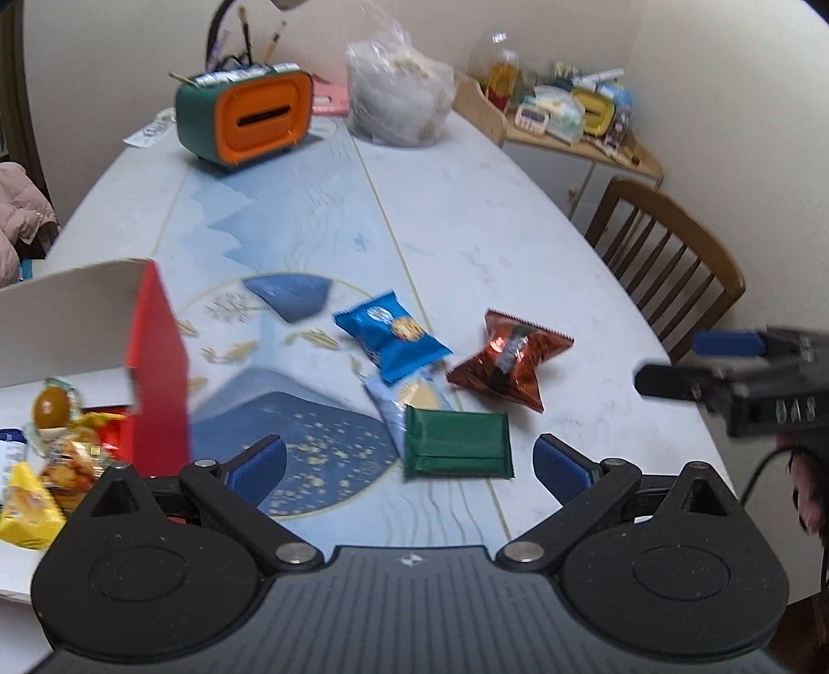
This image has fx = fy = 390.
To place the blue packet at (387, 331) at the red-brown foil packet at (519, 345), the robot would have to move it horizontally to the right in the image.
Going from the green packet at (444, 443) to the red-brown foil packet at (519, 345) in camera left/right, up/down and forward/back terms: 6.1 centimeters to the right, 7.1 centimeters up and 2.4 centimeters forward.
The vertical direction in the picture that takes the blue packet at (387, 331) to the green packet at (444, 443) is down.
